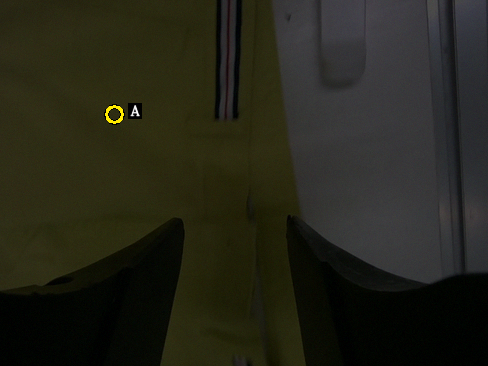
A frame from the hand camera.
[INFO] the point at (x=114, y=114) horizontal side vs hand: left
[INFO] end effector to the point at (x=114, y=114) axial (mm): 134
